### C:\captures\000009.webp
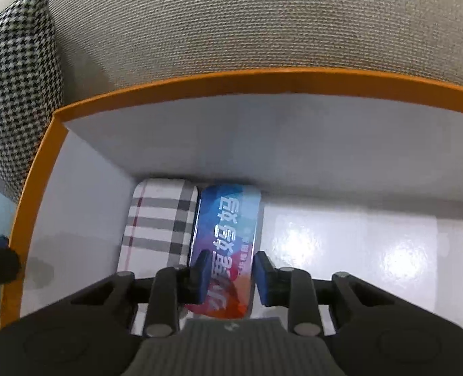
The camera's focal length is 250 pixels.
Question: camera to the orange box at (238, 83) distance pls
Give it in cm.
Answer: I'd say 11.4 cm.

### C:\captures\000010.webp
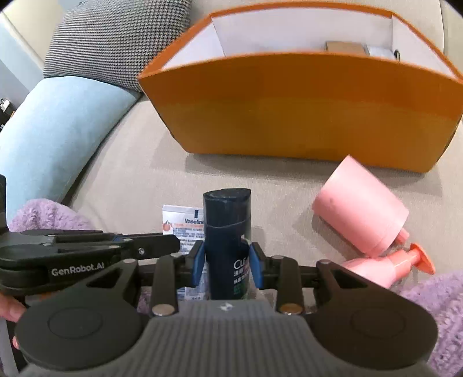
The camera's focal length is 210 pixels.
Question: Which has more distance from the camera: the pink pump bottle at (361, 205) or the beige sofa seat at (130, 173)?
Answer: The more distant is the beige sofa seat.

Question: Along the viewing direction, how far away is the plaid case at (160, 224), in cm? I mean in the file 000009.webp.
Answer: The camera is 19.2 cm from the plaid case at (160, 224).

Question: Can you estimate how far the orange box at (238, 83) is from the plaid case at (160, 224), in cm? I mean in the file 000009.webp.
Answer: Approximately 12.5 cm.

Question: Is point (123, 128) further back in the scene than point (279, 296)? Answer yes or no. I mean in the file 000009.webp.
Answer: yes

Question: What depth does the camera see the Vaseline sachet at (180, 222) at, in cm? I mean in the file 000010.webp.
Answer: Roughly 19.4 cm from the viewpoint.

